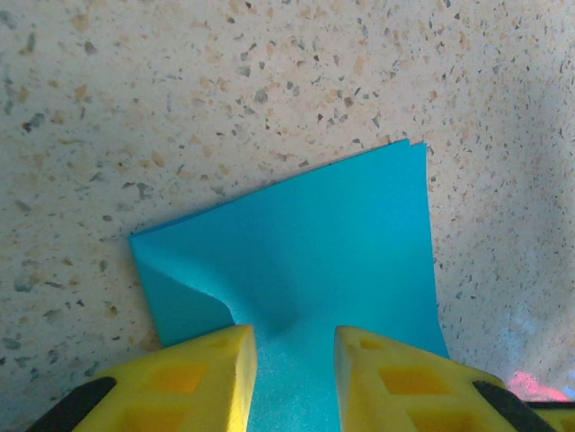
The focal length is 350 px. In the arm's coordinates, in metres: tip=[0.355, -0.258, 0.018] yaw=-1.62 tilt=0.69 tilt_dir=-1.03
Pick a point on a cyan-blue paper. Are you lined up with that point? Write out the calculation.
Cyan-blue paper: pixel (324, 249)
Going straight down, the gripper lands at: (277, 334)
Error right in the image ≈ 0.016 m
Error up in the image ≈ 0.022 m
Image right, in the arm's axes = (cos(yaw), sin(yaw)) = (cos(-1.62), sin(-1.62)) = (-0.049, -0.999)
Image up, in the arm's axes = (-sin(yaw), cos(yaw)) = (0.999, -0.049)
Move = error right × image right + error up × image up = 0.016 × (-0.049, -0.999) + 0.022 × (0.999, -0.049) = (0.021, -0.017) m
New position = tip + move = (0.355, -0.258) + (0.021, -0.017) = (0.376, -0.275) m
Distance to move = √(0.021² + (-0.017)²) = 0.027 m
Lined up (within 0.02 m)? 0.027 ≥ 0.02, so no
